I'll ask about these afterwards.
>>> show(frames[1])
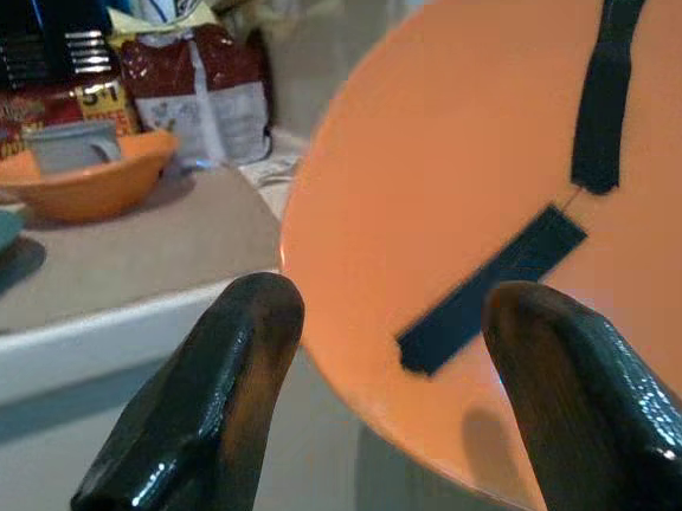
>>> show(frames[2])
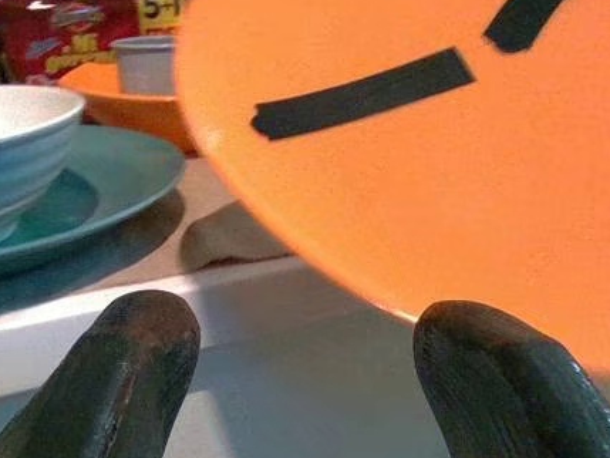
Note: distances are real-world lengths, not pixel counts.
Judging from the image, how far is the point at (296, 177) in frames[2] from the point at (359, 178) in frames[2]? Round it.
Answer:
In the real scene, the point at (296, 177) in frames[2] and the point at (359, 178) in frames[2] are separated by 2 cm, point to point.
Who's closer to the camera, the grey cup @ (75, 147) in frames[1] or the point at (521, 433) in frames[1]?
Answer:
Of the grey cup @ (75, 147) in frames[1] and the point at (521, 433) in frames[1], nearest the camera position is the point at (521, 433) in frames[1].
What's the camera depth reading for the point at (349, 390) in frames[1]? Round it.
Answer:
The distance between the lens and the point at (349, 390) in frames[1] is 14 cm.
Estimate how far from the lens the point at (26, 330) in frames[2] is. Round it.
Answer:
The point at (26, 330) in frames[2] appears at a camera distance of 23 cm.
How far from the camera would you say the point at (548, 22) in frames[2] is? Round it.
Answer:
The camera is separated from the point at (548, 22) in frames[2] by 22 cm.
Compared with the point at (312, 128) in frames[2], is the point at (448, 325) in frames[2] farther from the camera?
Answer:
no
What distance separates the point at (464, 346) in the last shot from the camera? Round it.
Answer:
The estimated depth of the point at (464, 346) in the last shot from the camera is 9 cm.
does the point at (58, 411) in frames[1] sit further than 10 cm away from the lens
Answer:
yes
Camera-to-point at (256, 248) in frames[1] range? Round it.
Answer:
From the lens, the point at (256, 248) in frames[1] is about 36 cm away.
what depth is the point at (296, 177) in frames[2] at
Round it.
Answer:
The camera sees the point at (296, 177) in frames[2] at a depth of 19 cm.
